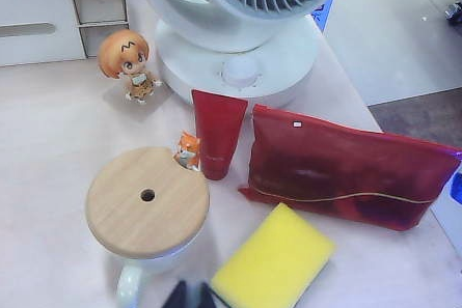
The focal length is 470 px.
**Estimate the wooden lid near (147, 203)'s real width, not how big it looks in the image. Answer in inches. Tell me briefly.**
I'd put it at 4.0 in.

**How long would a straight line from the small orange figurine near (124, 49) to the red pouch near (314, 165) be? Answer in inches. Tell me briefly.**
Somewhere around 9.2 in.

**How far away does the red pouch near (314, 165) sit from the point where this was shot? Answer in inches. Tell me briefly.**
Depth: 18.4 in.

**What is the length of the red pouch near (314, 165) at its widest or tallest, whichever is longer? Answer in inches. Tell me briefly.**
Roughly 7.3 in at its longest.

